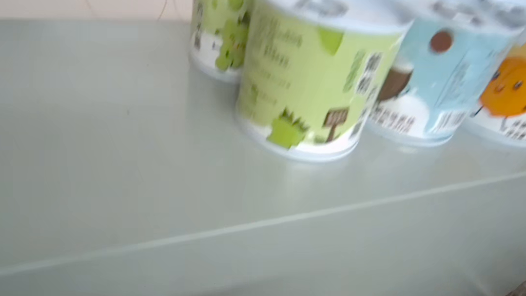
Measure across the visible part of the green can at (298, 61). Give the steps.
Actual size ~ 6.5 cm
Opposite edges: (248, 39), (376, 95)
Size in pixels = sqrt((376 - 248)**2 + (95 - 39)**2) = 140 px
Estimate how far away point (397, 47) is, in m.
0.145
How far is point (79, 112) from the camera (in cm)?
17.0
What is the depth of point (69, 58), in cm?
20.7
